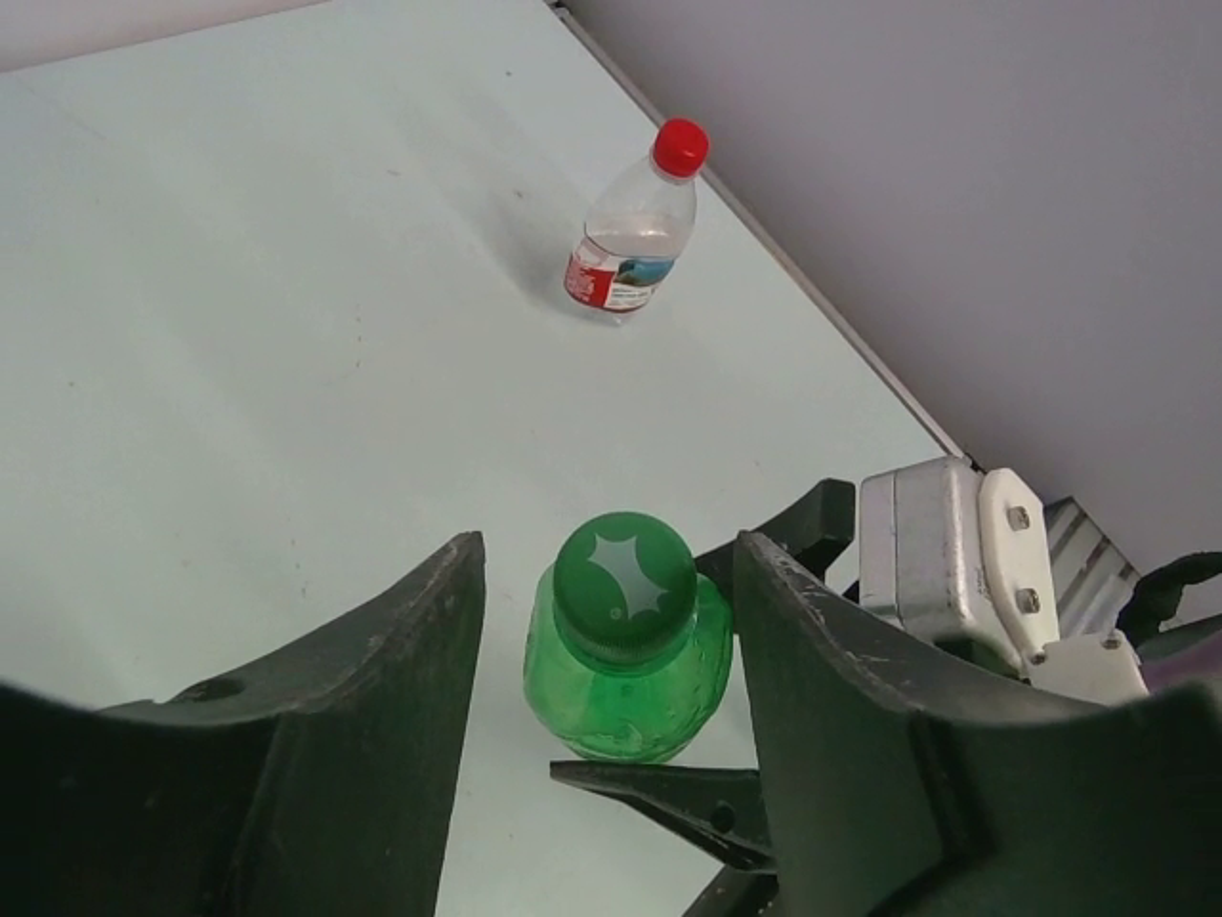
Between the green cap @ (623, 585) and the red cap @ (682, 148), the one that comes first in depth is the green cap.
The physical width of the red cap @ (682, 148) comes out to 31 mm.
As the crow flies, the green cap @ (623, 585) to the red cap @ (682, 148) is 358 mm.
